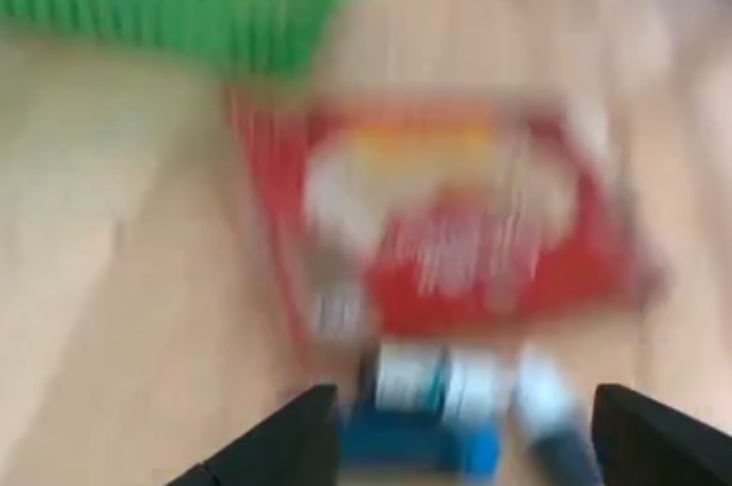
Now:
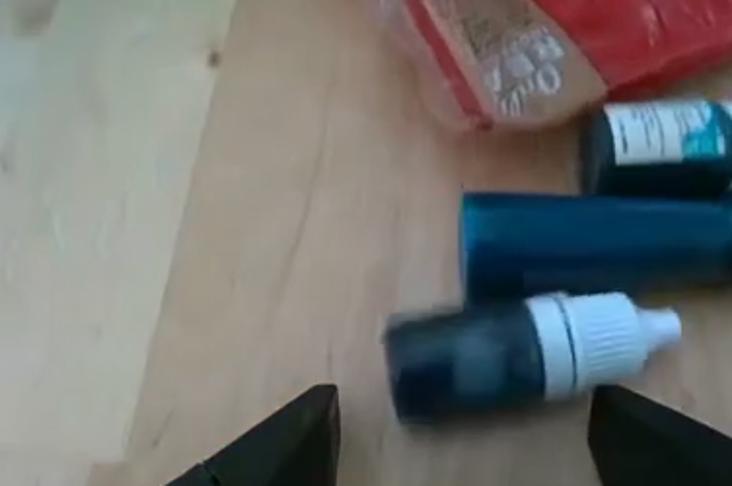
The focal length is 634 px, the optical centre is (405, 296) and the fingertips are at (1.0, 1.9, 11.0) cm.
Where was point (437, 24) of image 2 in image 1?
[288, 260]
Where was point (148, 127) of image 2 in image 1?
[53, 274]
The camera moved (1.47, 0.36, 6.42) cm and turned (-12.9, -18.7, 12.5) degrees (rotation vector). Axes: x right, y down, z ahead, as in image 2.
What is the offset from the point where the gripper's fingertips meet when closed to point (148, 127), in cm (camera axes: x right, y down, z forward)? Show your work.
In image 1: (53, 274)
Lens distortion: small
Corrected for the turn = (53, 274) rotated by (12.9, 18.7, -12.5) degrees = (273, 188)
Parallax in x = 273 - 148 = 125 px
Pixels from centre = 273 - 405 = -132 px
Depth = (focal length * move right - pixels from centre * move ahead) / parallax = (634 * 1.47 - (-132) * 6.42) / 125 = (931.98 - (-847.44)) / 125 = 1779.42 / 125 = 14.2 cm
Right of the camera = (x - centre x) * depth / focal length = (148 - 405) * 14.2 / 634 = -5.8 cm
Down from the camera = (y - centre y) * depth / focal length = (127 - 296) * 14.2 / 634 = -3.8 cm
Offset = (right, down, depth) - fingertips = (-5.8, -3.8, 14.2) - (1.0, 1.9, 11.0) = (-6.8, -5.7, 3.2) cm
If I closed now, would that point be between the fingertips? no
